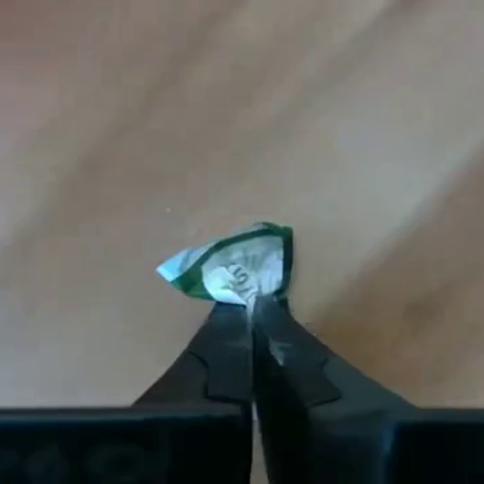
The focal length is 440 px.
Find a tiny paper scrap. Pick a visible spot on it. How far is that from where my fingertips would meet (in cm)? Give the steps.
Where the fingertips would meet: pixel (251, 322), depth ≈ 11.0 cm
Tiny paper scrap: pixel (237, 269), depth ≈ 10.7 cm
Ahead = object depth − fingertip depth = 10.7 − 11.0 = -0.3 cm
Right of the fingertips ≈ -0.4 cm
Down from the fingertips ≈ -1.3 cm
Distance = √(ahead² + right² + down²) = √((-0.3)² + (-0.4)² + (-1.3)²) = 1.4 cm
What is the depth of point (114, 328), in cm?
11.0
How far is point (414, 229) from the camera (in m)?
0.109
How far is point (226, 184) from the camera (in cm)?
11.1
